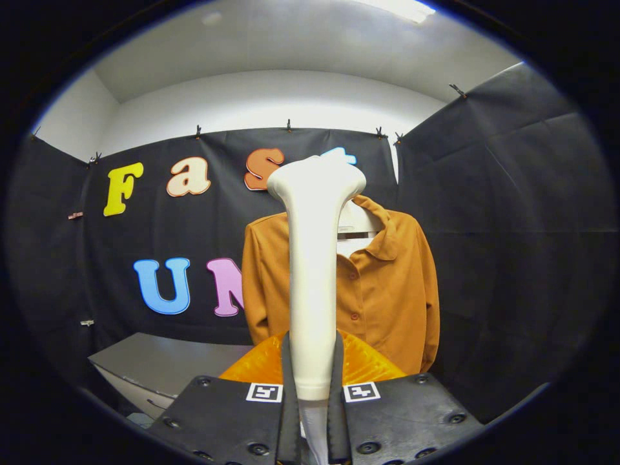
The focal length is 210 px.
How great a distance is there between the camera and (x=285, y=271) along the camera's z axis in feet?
1.33

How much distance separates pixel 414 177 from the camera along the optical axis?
102.5cm

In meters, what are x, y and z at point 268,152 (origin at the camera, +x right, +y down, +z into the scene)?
(-0.211, -0.474, 1.002)

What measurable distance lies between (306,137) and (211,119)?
587 mm

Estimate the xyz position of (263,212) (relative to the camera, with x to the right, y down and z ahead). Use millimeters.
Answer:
(-218, -106, 967)

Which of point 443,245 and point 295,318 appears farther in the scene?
point 443,245

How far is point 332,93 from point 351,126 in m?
0.39

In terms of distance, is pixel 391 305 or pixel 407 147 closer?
pixel 391 305

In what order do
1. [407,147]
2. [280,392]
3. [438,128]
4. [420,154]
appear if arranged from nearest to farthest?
1. [280,392]
2. [438,128]
3. [420,154]
4. [407,147]

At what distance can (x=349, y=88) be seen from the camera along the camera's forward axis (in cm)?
124.0

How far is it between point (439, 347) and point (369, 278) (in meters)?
0.73

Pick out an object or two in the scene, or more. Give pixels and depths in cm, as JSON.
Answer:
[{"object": "garment steamer", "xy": [312, 271], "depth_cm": 12.2}, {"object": "grey bench", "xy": [167, 365], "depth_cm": 34.6}, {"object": "orange shirt", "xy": [387, 290], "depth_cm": 40.6}]

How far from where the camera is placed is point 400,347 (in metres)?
0.38

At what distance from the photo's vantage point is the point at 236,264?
899 mm

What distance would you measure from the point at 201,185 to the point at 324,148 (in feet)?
2.24

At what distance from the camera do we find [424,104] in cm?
143.4

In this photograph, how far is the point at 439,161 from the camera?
81.6 centimetres

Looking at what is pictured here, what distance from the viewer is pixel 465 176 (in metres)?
0.67
